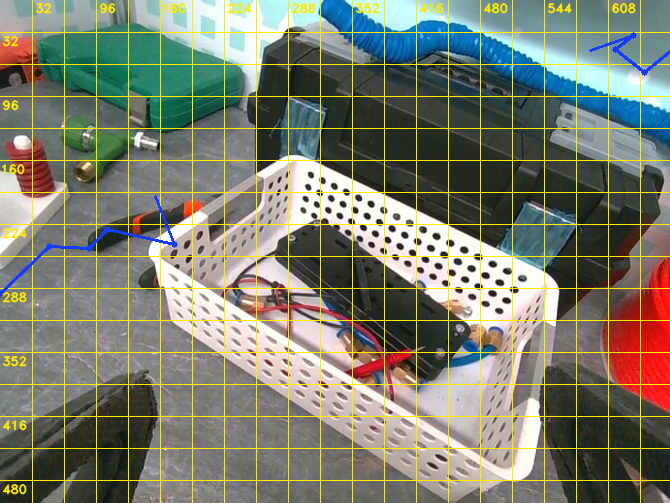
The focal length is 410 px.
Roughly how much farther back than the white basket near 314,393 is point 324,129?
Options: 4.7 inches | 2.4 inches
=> 4.7 inches
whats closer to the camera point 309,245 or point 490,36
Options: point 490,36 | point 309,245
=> point 309,245
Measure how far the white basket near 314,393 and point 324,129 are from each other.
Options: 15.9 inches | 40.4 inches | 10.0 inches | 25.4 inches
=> 10.0 inches
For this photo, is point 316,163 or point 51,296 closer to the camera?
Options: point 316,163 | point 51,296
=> point 51,296
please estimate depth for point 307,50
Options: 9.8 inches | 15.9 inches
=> 15.9 inches
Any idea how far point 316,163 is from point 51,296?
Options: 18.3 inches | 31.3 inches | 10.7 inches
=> 10.7 inches
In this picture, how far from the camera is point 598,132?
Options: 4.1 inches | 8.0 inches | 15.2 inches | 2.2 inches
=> 15.2 inches
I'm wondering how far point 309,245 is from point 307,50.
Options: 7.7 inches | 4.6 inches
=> 7.7 inches
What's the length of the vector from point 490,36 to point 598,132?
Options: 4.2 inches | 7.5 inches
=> 7.5 inches
